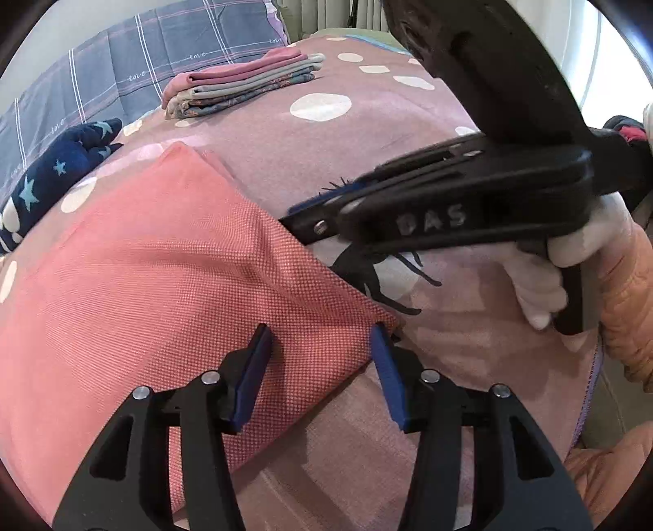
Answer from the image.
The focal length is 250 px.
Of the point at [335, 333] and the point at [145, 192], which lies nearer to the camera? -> The point at [335, 333] is in front.
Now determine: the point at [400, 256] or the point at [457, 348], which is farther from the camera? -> That's the point at [400, 256].
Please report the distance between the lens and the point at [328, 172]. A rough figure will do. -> About 21 cm.
